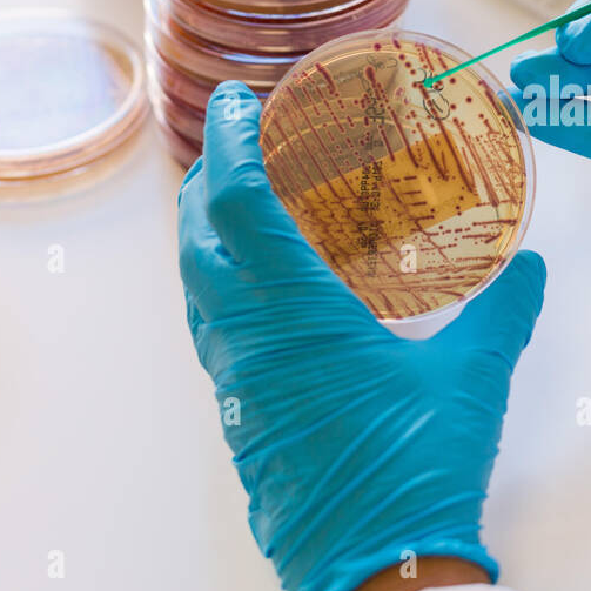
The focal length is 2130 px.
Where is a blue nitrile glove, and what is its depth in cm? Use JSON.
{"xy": [340, 383], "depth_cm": 63.1}
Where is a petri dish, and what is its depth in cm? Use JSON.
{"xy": [401, 170], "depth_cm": 68.1}
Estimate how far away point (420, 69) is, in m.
0.679
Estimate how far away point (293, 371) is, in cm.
63.0
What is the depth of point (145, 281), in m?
0.710
